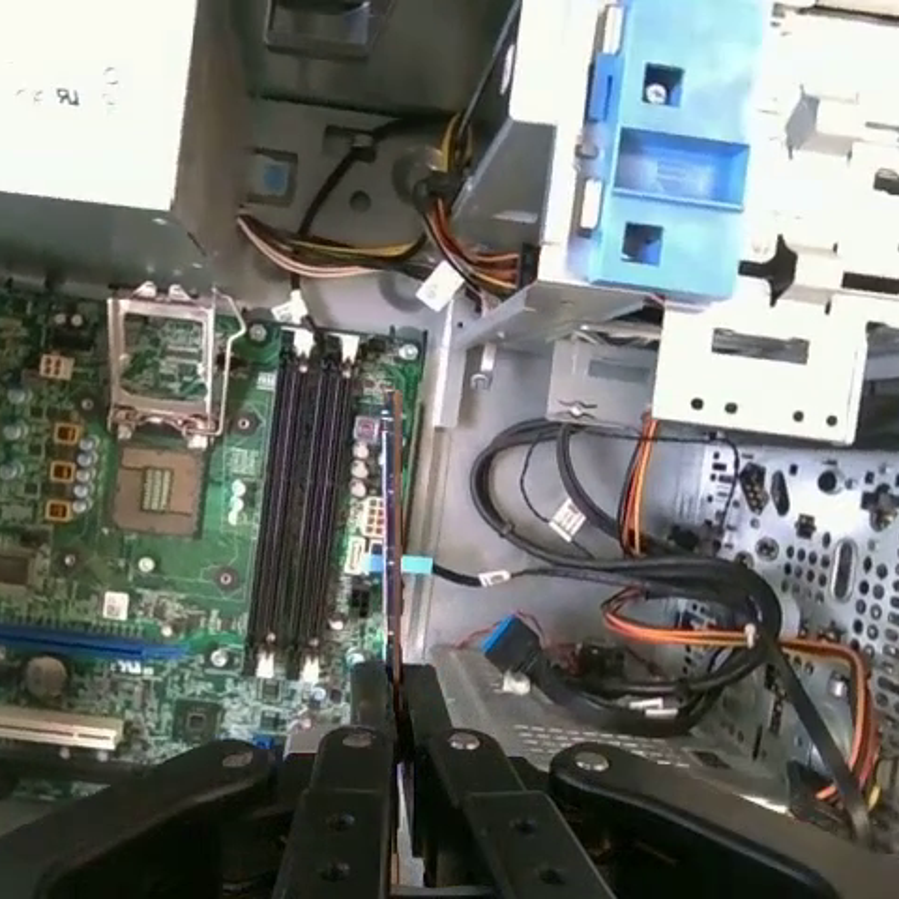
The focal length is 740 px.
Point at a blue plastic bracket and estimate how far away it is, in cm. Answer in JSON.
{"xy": [662, 152], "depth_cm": 20.7}
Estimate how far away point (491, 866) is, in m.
0.080
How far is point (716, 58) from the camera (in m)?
0.201
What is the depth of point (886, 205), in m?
0.216
